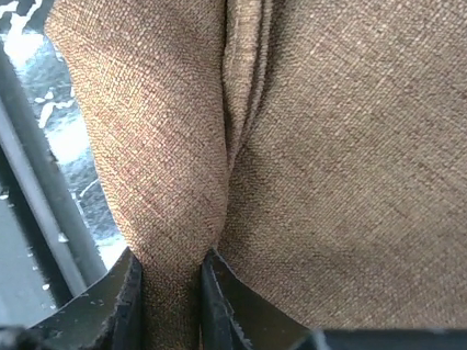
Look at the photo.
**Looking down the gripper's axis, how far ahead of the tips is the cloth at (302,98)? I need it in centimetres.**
1.9

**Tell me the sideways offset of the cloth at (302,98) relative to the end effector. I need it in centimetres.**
3.7 to the right

